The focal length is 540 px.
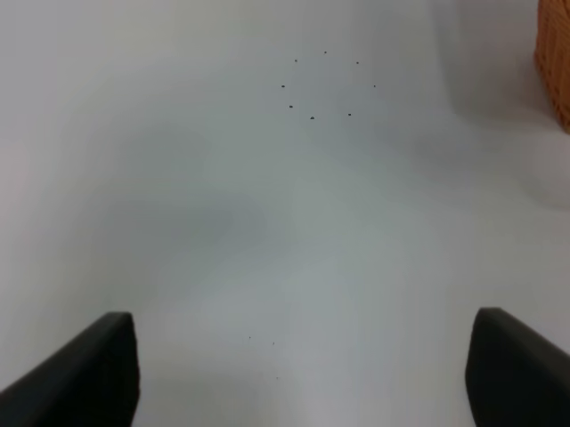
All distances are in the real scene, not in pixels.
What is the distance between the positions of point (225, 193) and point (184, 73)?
0.471 feet

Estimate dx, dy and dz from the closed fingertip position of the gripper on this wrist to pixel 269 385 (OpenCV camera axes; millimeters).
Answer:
(-17, 81, 233)

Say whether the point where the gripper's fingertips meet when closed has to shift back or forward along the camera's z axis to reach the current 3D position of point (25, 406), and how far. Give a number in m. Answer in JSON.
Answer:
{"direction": "back", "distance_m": 0.040}

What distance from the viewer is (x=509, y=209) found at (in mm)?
429

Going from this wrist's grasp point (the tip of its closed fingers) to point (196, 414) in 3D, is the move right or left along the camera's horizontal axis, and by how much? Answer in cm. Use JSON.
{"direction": "left", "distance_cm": 6.3}

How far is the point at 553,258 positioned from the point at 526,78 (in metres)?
0.188

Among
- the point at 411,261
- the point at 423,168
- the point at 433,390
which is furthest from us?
the point at 423,168

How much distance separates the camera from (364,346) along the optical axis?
0.370 metres

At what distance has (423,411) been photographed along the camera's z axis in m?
0.348

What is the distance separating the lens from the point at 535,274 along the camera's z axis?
1.309 feet

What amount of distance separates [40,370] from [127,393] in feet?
0.091

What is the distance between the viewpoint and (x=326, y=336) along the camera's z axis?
374 mm

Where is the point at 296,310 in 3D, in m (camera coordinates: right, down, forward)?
(0.004, 0.067, 0.384)

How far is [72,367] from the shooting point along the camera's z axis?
3.73 inches

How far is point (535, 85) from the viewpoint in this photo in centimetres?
50.0

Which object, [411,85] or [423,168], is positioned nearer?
[423,168]

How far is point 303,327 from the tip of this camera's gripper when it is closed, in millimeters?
258

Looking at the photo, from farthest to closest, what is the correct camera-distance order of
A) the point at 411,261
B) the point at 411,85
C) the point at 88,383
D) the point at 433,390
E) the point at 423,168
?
the point at 411,85 → the point at 423,168 → the point at 411,261 → the point at 433,390 → the point at 88,383

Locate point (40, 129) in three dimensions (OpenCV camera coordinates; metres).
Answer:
(-0.216, -0.075, 0.471)

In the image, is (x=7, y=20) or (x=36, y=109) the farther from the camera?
(x=7, y=20)

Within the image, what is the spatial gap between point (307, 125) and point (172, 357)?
0.226 metres

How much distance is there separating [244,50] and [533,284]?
1.086 feet

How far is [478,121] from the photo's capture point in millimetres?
477

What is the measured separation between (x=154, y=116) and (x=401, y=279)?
25.6cm

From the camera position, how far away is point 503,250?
0.409m

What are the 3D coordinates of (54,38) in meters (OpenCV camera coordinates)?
(-0.230, -0.174, 0.533)

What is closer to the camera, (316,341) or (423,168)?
(316,341)
